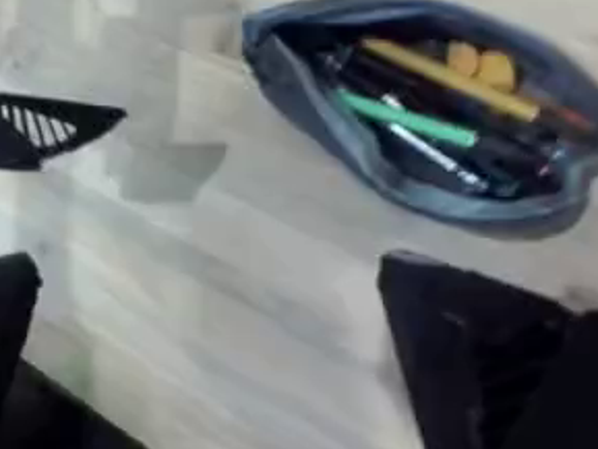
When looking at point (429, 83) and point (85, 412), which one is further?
point (85, 412)

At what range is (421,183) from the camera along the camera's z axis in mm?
468

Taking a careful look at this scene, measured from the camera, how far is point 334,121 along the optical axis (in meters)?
0.440

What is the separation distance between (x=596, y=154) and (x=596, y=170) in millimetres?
18

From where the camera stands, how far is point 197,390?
1.780 feet

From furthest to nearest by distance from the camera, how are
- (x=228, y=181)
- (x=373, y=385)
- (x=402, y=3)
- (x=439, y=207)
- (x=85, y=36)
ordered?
(x=85, y=36) > (x=228, y=181) > (x=373, y=385) > (x=439, y=207) > (x=402, y=3)

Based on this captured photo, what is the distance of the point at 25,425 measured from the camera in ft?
1.781

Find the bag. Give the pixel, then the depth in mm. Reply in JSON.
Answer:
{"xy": [441, 106], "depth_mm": 466}

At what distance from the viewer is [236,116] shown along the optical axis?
1.810ft

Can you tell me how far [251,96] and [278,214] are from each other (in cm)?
9.0

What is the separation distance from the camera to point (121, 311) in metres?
0.570

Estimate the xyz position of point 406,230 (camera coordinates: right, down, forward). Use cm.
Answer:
(6.8, 0.4, 50.3)

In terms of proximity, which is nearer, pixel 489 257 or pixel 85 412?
pixel 489 257

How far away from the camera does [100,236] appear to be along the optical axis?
1.913 feet

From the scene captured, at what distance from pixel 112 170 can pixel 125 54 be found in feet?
0.306

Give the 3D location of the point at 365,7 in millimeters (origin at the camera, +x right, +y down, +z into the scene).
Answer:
(36, -122, 433)

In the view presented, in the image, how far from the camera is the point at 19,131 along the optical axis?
1.308ft

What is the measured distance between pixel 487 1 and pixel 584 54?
0.068 m
